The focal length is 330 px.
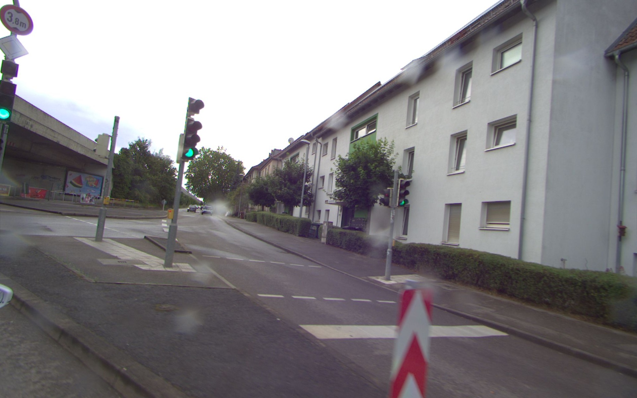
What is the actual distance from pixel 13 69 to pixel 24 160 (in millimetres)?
37423

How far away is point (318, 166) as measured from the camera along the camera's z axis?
28758mm

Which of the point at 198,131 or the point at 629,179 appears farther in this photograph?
the point at 629,179

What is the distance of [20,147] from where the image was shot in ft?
87.8

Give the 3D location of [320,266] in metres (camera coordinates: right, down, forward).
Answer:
(0.03, 1.98, 11.48)

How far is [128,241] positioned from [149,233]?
3.28 metres

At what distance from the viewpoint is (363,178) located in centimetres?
1537

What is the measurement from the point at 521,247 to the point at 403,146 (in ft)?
27.1

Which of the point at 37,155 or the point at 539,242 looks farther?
the point at 37,155

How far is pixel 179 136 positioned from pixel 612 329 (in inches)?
410

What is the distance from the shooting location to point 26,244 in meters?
6.61

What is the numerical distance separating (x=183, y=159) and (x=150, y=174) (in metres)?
50.5

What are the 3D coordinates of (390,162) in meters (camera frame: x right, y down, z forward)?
(3.62, -2.22, 16.71)

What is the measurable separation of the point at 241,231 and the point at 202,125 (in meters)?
15.4

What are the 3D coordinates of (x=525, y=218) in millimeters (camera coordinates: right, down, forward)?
(6261, 306, 9965)

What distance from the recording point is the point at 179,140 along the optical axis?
708cm

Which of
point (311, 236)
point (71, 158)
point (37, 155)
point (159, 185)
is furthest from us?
point (159, 185)

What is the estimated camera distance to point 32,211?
14.3m

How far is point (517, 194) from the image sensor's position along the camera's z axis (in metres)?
10.4

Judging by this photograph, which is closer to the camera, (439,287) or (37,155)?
(439,287)

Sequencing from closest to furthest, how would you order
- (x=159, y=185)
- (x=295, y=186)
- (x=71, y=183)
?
(x=295, y=186) < (x=71, y=183) < (x=159, y=185)

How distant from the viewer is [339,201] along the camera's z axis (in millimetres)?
20440

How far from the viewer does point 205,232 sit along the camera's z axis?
16682 mm
